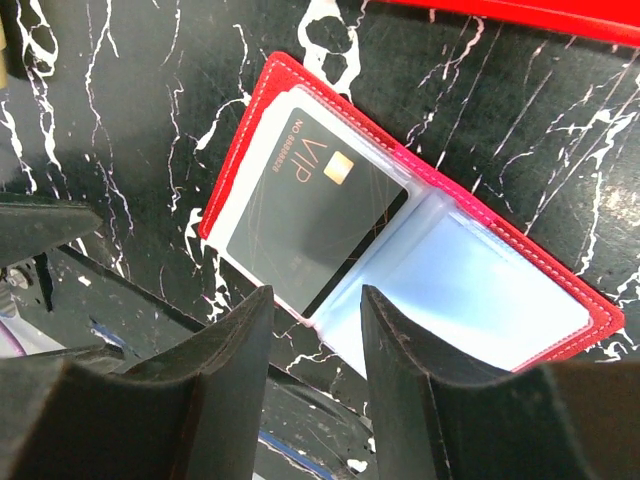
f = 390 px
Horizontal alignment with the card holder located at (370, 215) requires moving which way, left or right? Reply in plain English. The card holder located at (370, 215) is positioned to the gripper's right.
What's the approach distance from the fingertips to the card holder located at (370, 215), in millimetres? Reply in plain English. Moving straight along its axis, the tool tip reaches the level of the card holder located at (370, 215) after 24 mm.
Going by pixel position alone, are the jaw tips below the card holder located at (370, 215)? Yes.
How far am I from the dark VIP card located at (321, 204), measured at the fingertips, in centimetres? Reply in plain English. From the fingertips, the distance to the dark VIP card located at (321, 204) comes to 3.7 cm.
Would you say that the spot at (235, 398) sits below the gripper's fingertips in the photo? Yes.
